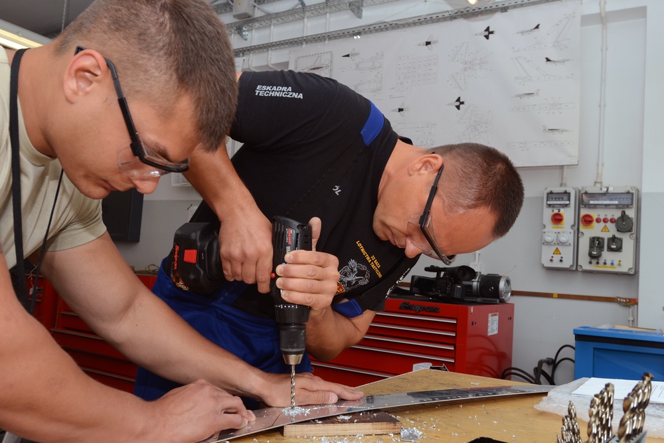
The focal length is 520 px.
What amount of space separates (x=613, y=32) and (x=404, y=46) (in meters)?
1.35

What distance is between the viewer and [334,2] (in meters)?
4.14

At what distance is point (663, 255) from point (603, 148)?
73 centimetres

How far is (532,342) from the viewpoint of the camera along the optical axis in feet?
10.7

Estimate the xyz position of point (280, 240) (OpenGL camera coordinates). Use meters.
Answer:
(-0.12, -0.04, -1.21)

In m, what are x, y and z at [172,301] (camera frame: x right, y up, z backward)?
(-0.45, -0.23, -1.48)

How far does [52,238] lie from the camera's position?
1128 mm

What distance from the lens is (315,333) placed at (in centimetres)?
145

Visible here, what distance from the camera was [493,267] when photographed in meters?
3.40

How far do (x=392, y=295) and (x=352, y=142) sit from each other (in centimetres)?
162

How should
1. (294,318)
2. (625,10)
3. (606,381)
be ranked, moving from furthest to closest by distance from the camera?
(625,10) → (606,381) → (294,318)

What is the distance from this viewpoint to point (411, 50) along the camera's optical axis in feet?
12.3

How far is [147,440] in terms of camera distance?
895 millimetres

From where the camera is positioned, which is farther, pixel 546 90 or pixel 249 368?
pixel 546 90

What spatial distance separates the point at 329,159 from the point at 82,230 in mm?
642

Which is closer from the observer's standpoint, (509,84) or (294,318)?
(294,318)

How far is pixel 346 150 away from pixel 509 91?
2293 millimetres

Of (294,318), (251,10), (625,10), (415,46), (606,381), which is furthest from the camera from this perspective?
(251,10)

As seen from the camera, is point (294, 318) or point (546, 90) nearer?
point (294, 318)

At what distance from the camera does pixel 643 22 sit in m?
3.13

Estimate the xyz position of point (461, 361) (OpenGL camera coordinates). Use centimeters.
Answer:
(64, -69, -255)

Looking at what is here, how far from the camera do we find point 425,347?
2652 millimetres

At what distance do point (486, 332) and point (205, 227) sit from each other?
1869mm
